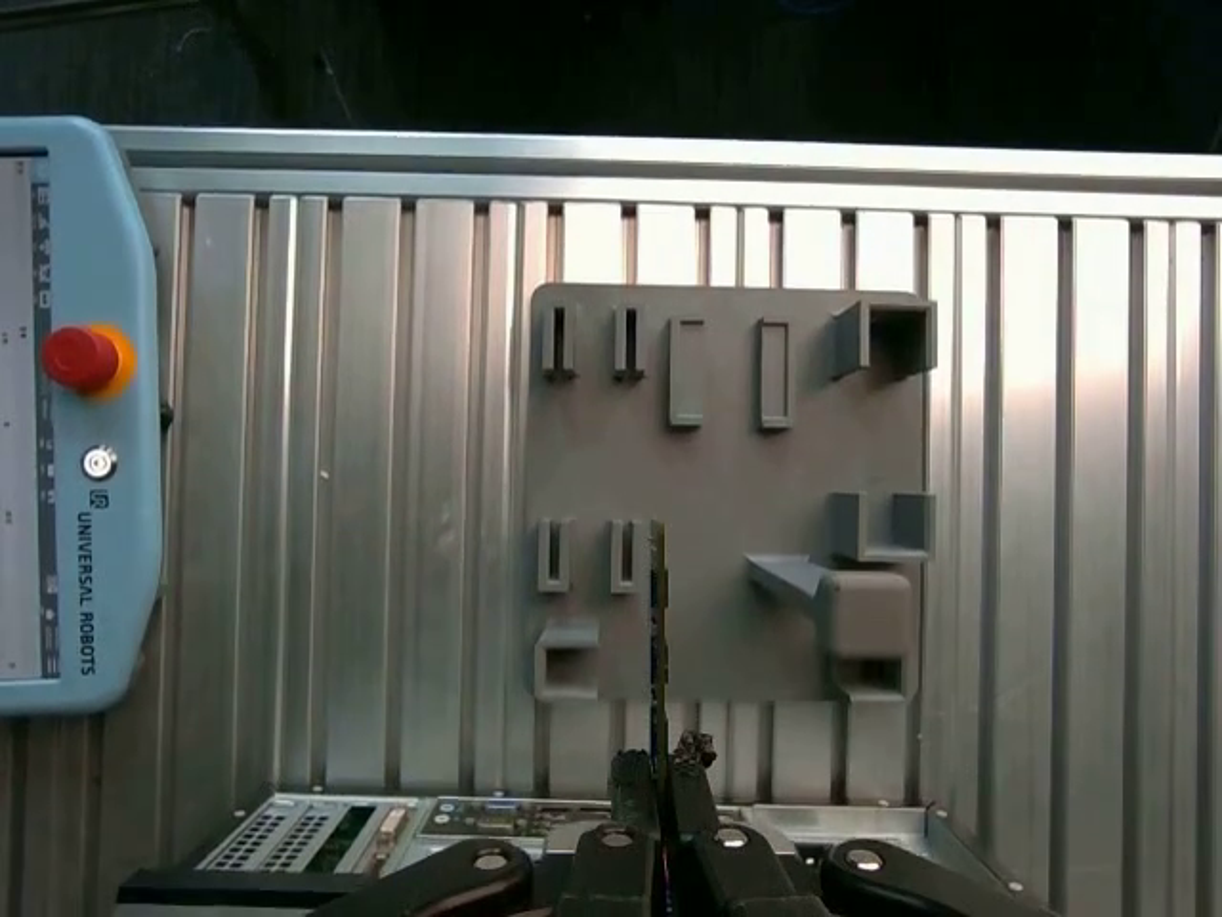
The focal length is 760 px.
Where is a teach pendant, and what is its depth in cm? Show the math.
Position in the image: (56, 421)
Opposite edges: (81, 119), (81, 711)
Size in pixels = 711 − 119 = 592 px
Real size ≈ 28.9 cm
Depth = focal length × real size / size in pixels = 760 × 28.9 / 592 = 37.1 cm
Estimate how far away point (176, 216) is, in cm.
40.1
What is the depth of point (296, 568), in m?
0.399
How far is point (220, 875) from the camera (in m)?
0.272
